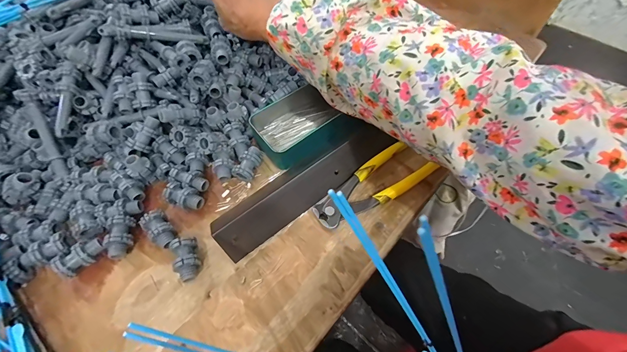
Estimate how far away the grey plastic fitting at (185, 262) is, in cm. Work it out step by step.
Endpoints: (180, 237), (190, 280)
Physical size ≈ 4.1 cm
Size in the image = sqrt((190 - 180)^2 + (280 - 237)^2) = 44 px
Focal length ≈ 280 px
Depth = focal length * physical size / size in the image = 280 * 4.1 / 44 = 26.1 cm
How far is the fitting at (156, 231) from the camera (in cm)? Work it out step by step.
Endpoints: (144, 213), (168, 247)
Physical size ≈ 4.0 cm
Size in the image = sqrt((168 - 144)^2 + (247 - 213)^2) = 42 px
Depth = focal length * physical size / size in the image = 280 * 4.0 / 42 = 26.7 cm
